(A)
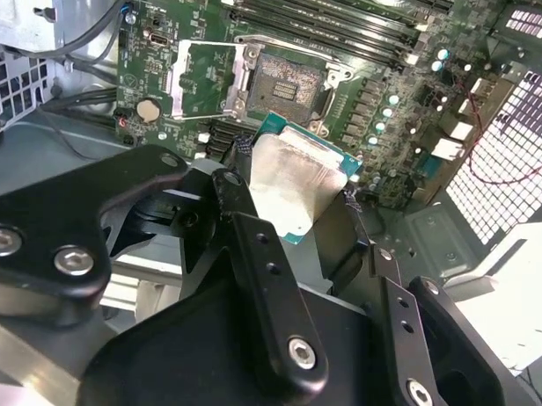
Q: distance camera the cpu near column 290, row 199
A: Roughly 5.7in
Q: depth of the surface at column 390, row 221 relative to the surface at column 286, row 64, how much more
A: Roughly 2.5in
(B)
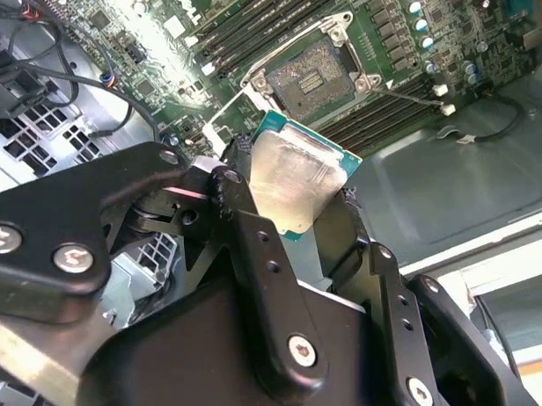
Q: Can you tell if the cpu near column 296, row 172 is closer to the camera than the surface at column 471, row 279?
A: Yep
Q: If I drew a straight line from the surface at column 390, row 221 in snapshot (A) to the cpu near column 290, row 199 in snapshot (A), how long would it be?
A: Roughly 9.3in
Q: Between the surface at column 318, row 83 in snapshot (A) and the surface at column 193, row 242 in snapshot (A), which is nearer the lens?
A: The surface at column 193, row 242 in snapshot (A)
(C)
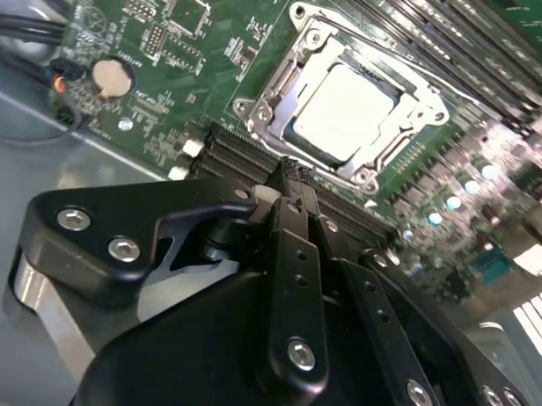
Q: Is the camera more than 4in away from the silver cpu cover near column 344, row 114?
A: Yep
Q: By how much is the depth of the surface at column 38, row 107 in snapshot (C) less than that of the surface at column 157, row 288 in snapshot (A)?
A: 9.3in
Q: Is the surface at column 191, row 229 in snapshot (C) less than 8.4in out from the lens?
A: Yep
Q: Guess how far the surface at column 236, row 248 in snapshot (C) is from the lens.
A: Roughly 4.4in
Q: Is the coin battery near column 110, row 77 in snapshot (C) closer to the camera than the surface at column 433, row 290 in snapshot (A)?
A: Nope
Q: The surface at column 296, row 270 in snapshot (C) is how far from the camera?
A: Roughly 3.3in
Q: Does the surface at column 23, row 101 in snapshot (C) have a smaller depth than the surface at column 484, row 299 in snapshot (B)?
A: Yep
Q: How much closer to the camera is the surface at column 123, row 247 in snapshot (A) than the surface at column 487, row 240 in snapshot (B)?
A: 3.9in
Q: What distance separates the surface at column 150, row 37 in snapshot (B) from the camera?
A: Roughly 10.8in
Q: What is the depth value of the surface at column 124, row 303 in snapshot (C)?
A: Roughly 2.7in
